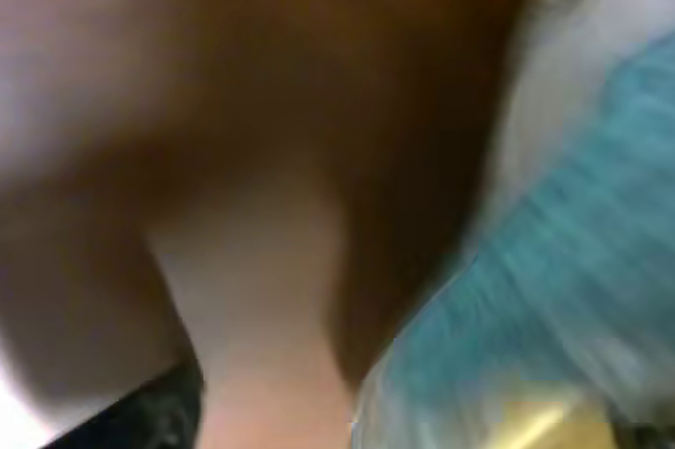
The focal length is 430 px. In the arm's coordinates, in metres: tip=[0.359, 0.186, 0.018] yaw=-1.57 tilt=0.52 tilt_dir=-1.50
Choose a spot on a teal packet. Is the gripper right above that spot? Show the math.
Teal packet: at (658, 226)
Going straight down, the gripper lands at: (388, 393)
Offset right in the picture ≈ 0.041 m
Offset up in the picture ≈ 0.041 m
Picture right, in the arm's axes = (cos(yaw), sin(yaw)) = (cos(-1.57), sin(-1.57)) = (0.001, -1.000)
Picture up, in the arm's axes = (-sin(yaw), cos(yaw)) = (1.000, 0.001)
Move = offset right × picture right + offset up × picture up = 0.041 × (0.001, -1.000) + 0.041 × (1.000, 0.001) = (0.041, -0.041) m
New position = tip + move = (0.359, 0.186) + (0.041, -0.041) = (0.400, 0.145) m
Length of the move = √(0.041² + (-0.041)²) = 0.058 m
Lined up (within 0.02 m)? 0.058 ≥ 0.02, so no
